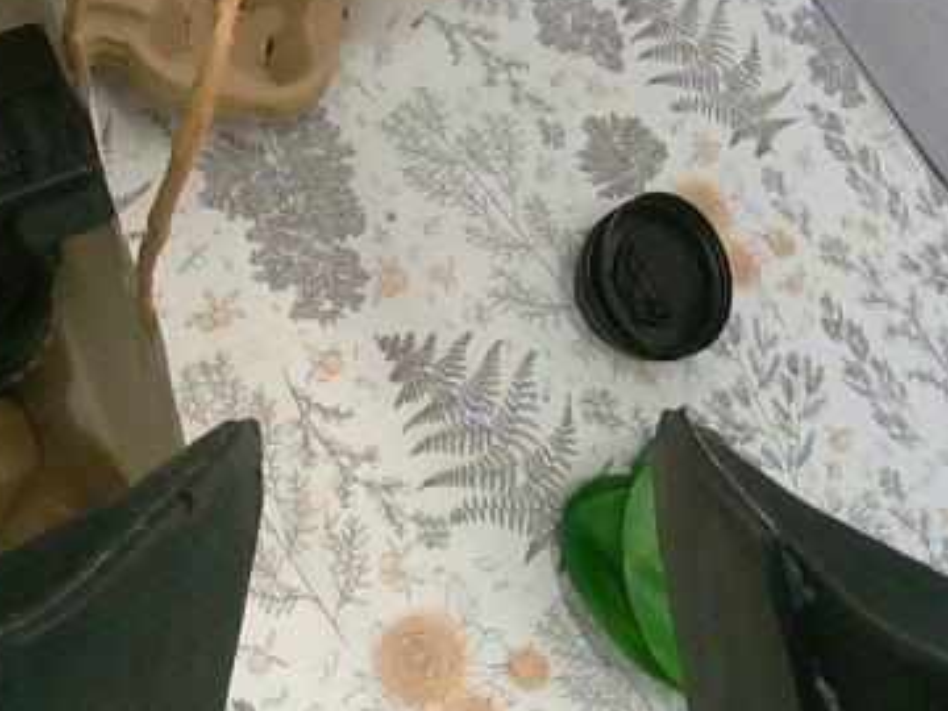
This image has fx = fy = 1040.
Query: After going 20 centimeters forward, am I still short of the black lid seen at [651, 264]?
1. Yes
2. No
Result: 1
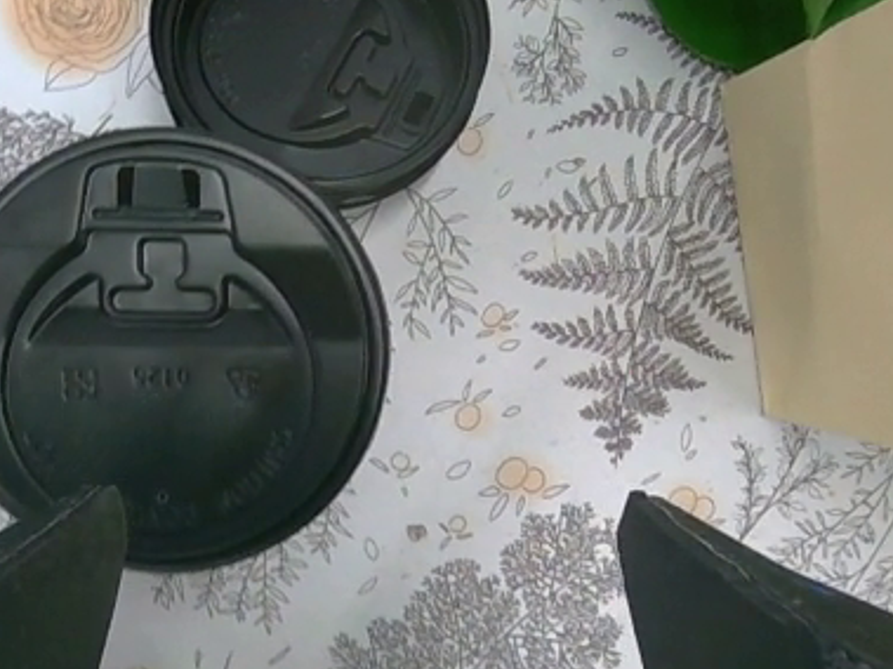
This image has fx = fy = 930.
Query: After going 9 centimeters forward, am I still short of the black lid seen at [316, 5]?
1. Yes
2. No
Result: 1
